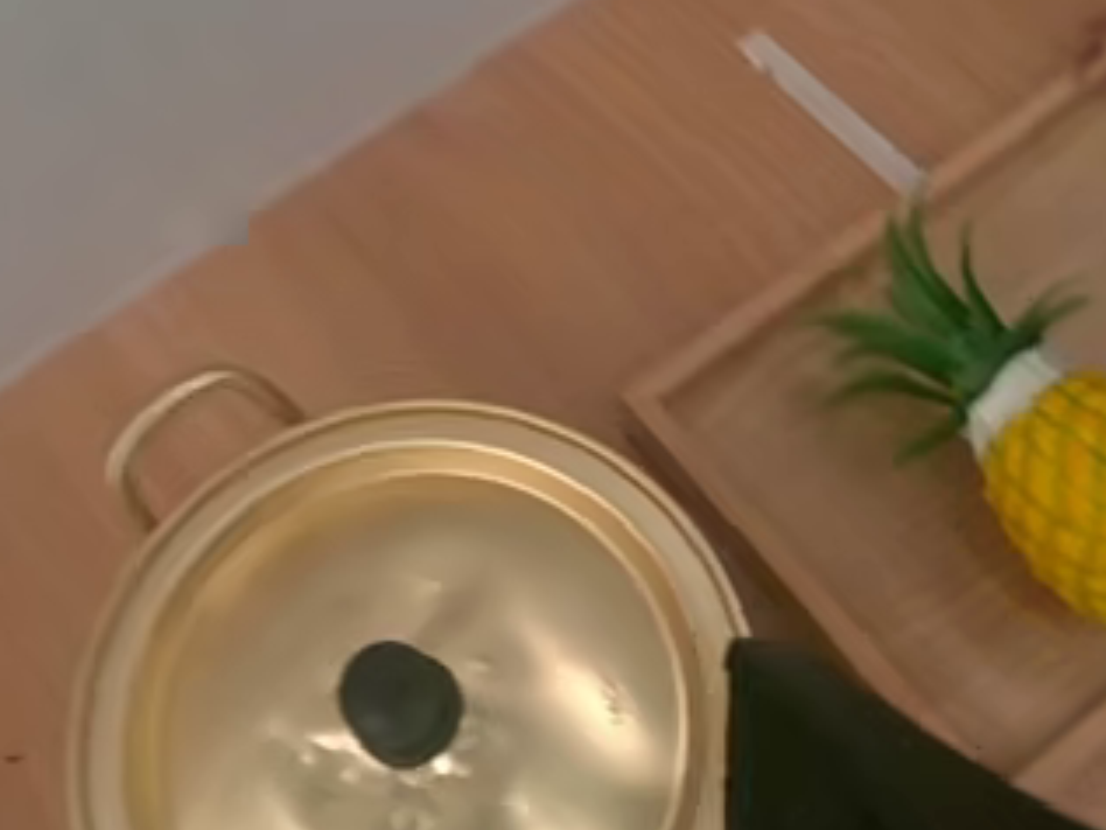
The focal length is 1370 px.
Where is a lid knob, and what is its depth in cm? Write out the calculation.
Pixel: (397, 691)
Edge pixels: (373, 754), (423, 654)
Apparent span = sqrt((423 - 373)^2 + (754 - 654)^2) = 112 px
Physical span ≈ 2.5 cm
Distance = focal length * physical span / apparent span = 1370 * 2.5 / 112 = 30.6 cm
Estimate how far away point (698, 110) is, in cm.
47.4
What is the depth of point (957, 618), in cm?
38.7
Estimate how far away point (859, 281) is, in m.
0.430
